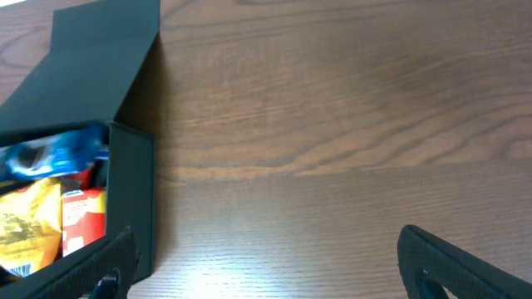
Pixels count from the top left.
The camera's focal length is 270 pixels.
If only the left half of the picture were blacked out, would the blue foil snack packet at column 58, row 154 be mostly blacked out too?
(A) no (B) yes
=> (B) yes
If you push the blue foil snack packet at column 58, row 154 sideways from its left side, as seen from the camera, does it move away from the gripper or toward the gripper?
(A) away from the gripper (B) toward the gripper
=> (B) toward the gripper
